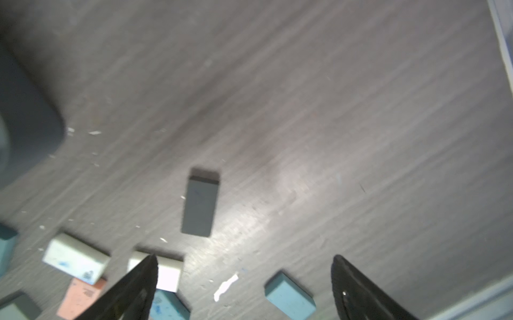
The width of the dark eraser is 2.5 centimetres.
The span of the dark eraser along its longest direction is 4.7 centimetres.
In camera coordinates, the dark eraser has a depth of 14.8 centimetres.
